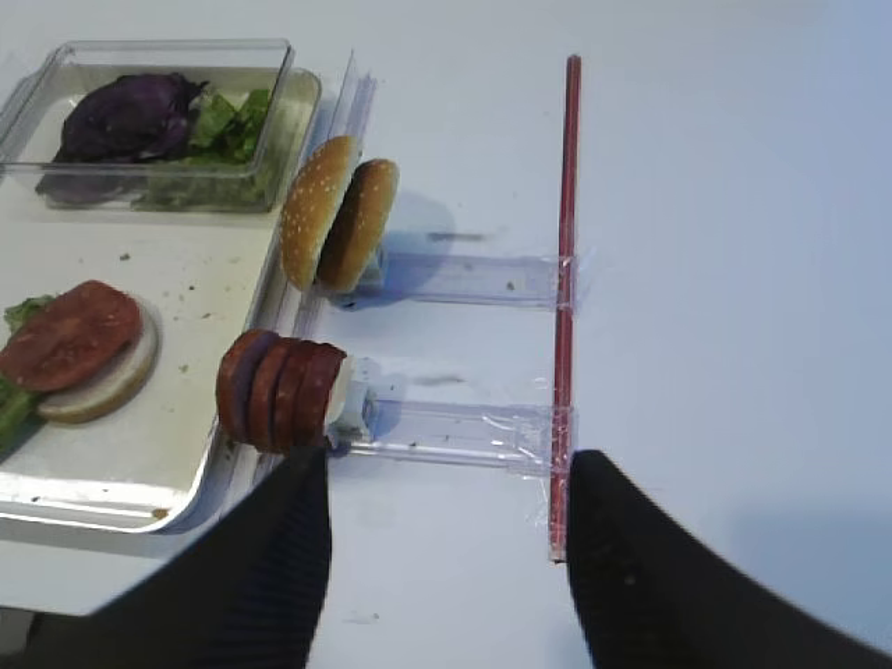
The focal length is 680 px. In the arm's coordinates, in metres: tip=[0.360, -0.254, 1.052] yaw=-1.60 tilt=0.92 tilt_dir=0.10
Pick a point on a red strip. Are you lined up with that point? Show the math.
Red strip: pixel (562, 435)
Spot straight below the gripper: (529, 639)
Gap right in the picture ≈ 0.025 m
Gap up in the picture ≈ 0.105 m
Picture right, in the arm's axes = (cos(yaw), sin(yaw)) = (cos(-1.60), sin(-1.60)) = (-0.029, -1.000)
Picture up, in the arm's axes = (-sin(yaw), cos(yaw)) = (1.000, -0.029)
Move = gap right · picture right + gap up · picture up = 0.025 · (-0.029, -1.000) + 0.105 · (1.000, -0.029) = (0.104, -0.028) m
Goal = tip + move = (0.360, -0.254) + (0.104, -0.028) = (0.464, -0.282) m
Length of the move = √(0.104² + (-0.028)²) = 0.108 m
Lined up (within 0.02 m)? 0.108 ≥ 0.02, so no
